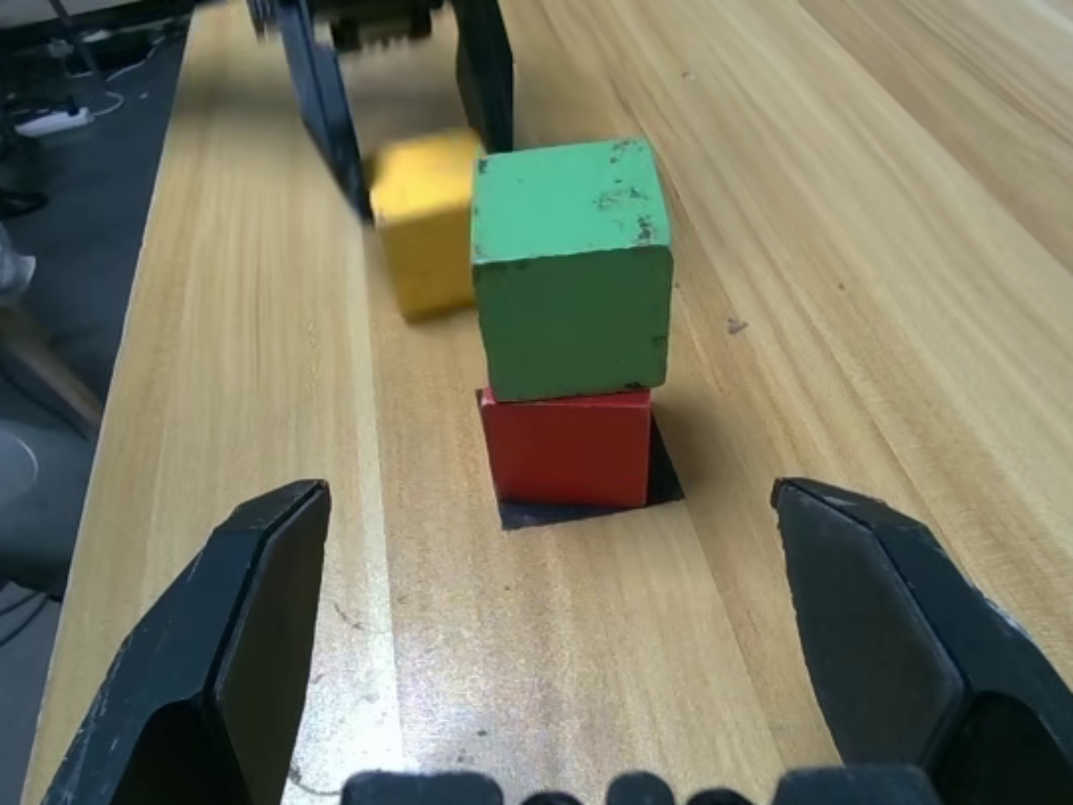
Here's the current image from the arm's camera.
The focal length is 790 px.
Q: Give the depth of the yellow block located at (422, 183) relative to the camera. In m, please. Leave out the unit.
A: 0.240
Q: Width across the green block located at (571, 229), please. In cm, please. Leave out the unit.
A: 3.9
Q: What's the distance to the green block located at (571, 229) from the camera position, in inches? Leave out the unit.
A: 6.2
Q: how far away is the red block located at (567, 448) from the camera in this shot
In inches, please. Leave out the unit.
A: 7.7
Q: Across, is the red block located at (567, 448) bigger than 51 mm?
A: No.
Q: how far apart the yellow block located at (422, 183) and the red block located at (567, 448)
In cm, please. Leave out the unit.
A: 10.2
